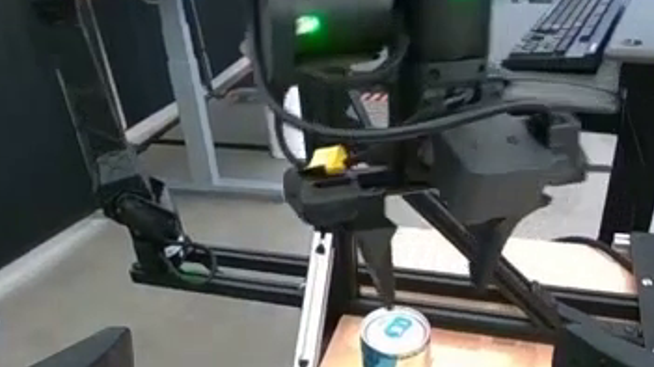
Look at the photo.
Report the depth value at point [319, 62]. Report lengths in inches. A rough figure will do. approx. 12in
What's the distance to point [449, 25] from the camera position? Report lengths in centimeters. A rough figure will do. approx. 32cm
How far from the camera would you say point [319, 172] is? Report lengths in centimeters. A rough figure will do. approx. 34cm
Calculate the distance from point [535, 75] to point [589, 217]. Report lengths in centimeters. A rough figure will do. approx. 133cm
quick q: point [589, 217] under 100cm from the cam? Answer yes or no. no
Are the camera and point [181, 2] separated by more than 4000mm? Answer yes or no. no
